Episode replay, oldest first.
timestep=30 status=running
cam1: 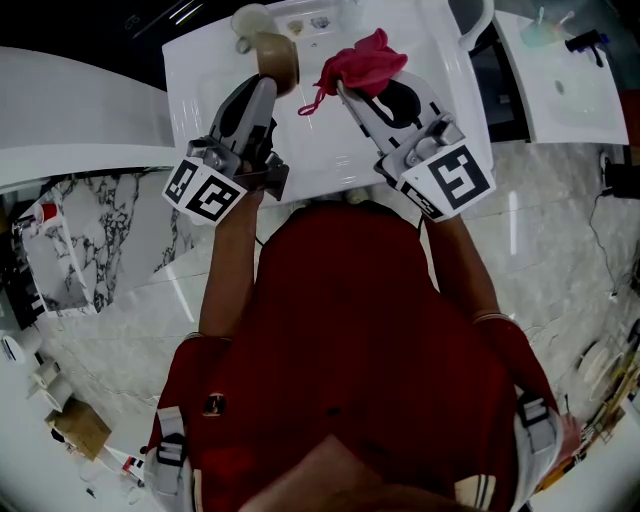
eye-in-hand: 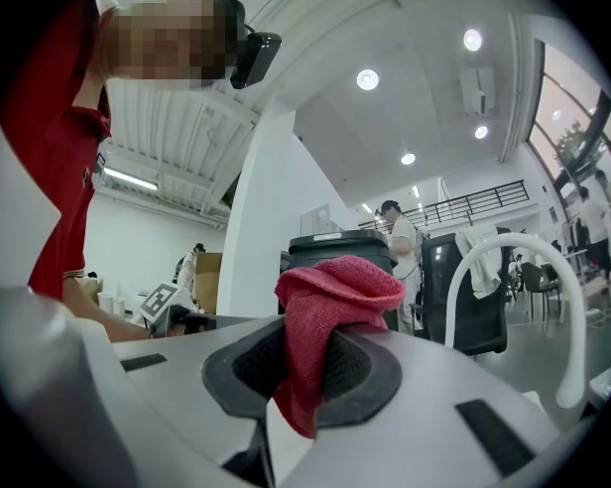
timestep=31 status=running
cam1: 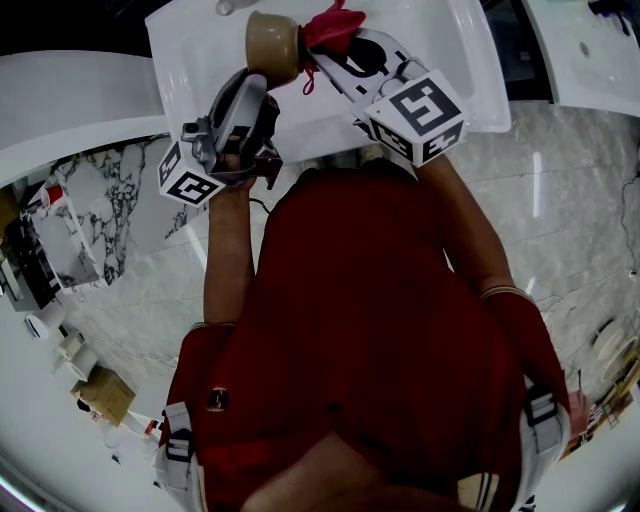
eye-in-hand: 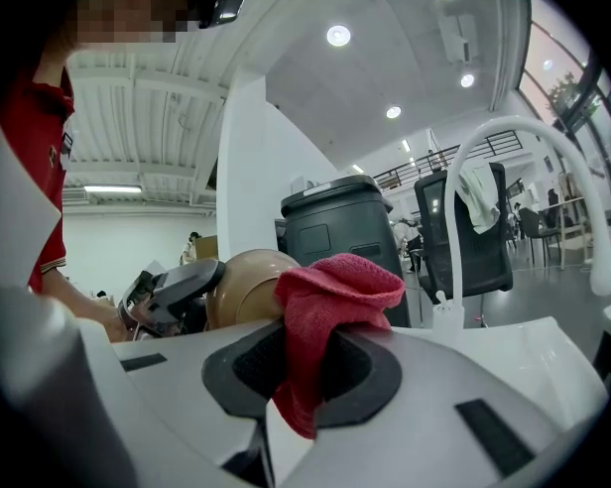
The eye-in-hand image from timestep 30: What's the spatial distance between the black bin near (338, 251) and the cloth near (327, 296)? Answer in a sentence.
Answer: Measured point to point, the black bin near (338, 251) and the cloth near (327, 296) are 62 cm apart.
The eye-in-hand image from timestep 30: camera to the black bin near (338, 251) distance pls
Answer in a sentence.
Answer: The camera is separated from the black bin near (338, 251) by 69 cm.
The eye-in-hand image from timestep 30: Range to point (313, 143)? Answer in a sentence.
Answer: Measured from the camera, point (313, 143) is 379 cm away.
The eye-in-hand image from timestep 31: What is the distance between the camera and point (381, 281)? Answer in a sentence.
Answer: From where the picture was taken, point (381, 281) is about 9 cm away.
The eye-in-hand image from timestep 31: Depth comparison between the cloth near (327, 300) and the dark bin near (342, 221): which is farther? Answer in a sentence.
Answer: Looking at the cloth near (327, 300) and the dark bin near (342, 221), the one further back is the dark bin.
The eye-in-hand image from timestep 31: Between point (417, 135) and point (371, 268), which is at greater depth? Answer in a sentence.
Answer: Comparing point (371, 268) and point (417, 135), the more distant object is point (417, 135).
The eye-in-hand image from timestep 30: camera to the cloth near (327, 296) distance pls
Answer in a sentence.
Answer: Measured from the camera, the cloth near (327, 296) is 9 cm away.
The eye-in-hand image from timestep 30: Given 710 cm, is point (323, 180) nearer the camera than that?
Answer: yes
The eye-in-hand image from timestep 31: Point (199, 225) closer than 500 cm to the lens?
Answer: yes
